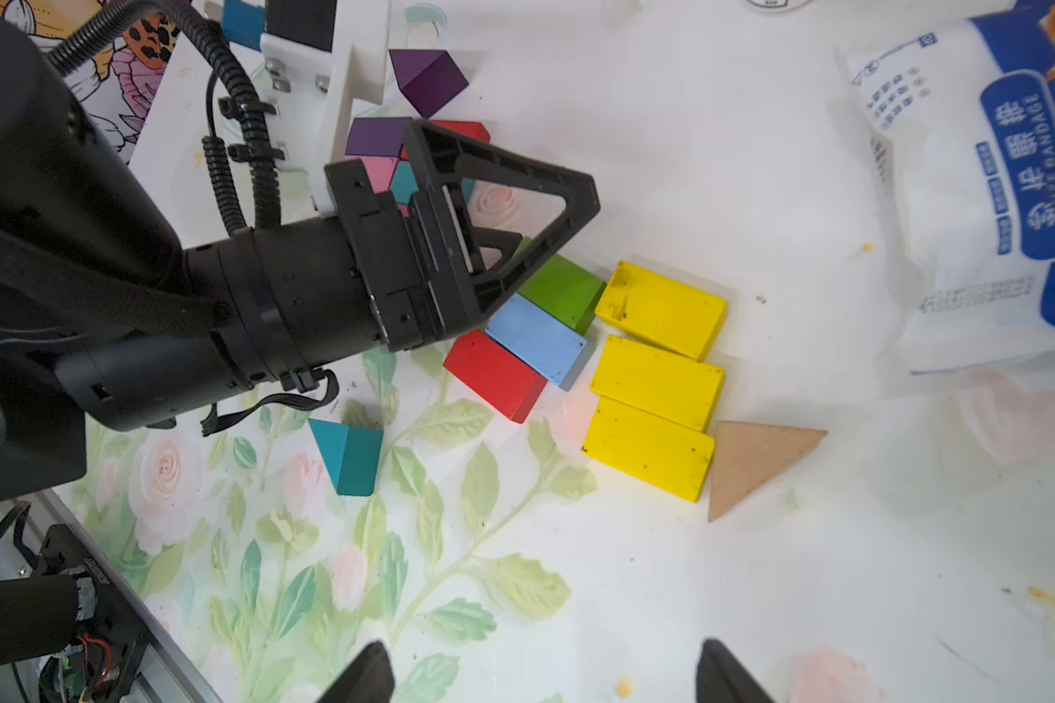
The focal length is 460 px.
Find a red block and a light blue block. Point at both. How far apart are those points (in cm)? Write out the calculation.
Red block: pixel (492, 372), depth ≈ 27.1 cm
Light blue block: pixel (524, 329), depth ≈ 26.6 cm
Gap across the image ≈ 2.9 cm
Depth gap = 27.1 - 26.6 = 0.5 cm
Distance = √(gap across the image² + depth gap²) = √(2.9² + 0.5²) = 2.9 cm
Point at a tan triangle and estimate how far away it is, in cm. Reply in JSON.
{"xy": [775, 443], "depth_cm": 19.1}
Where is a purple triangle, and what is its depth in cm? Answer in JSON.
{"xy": [410, 61], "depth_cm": 32.5}
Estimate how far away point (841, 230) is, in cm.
21.8
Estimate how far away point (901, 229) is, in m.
0.19
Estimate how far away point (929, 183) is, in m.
0.18
